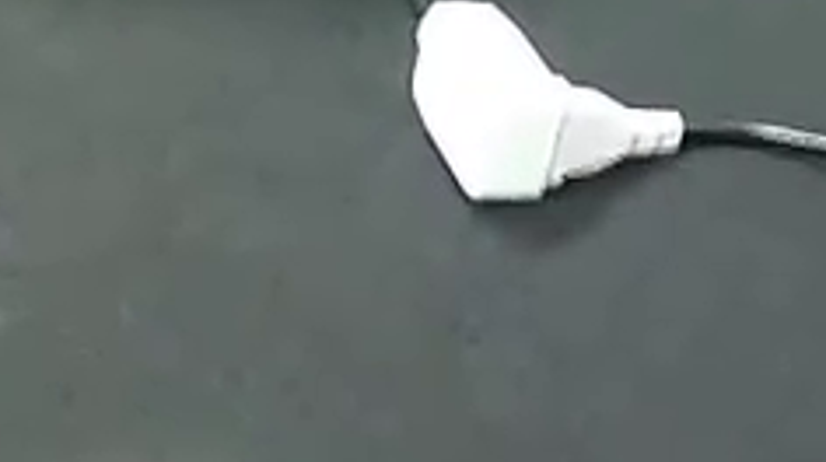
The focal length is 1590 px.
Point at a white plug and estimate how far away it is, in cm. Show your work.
Location: (516, 131)
Edges: (477, 202), (556, 70)
Span in pixels = √((556 − 477)² + (202 − 70)²) = 154 px
True span ≈ 3.6 cm
Depth = focal length × true span / span in pixels = 1590 × 3.6 / 154 = 37.2 cm
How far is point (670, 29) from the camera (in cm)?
41.6
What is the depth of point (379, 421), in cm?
31.3
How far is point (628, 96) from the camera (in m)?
0.394
